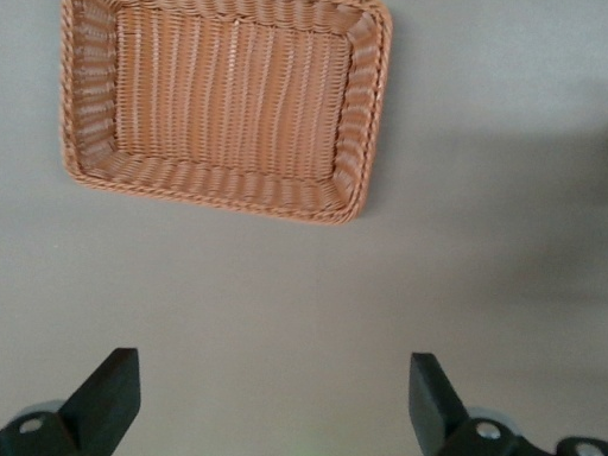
What is the distance between the camera and the basket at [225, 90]? (Unit: inches) 21.7
What's the lateral misalignment of the basket relative to the jaws? (Unit: inches) Count right as positive. -3.3
Along the gripper's own up/down axis, how far is the basket from the gripper's pointing line? (Unit: inches) Positive means up. 6.4
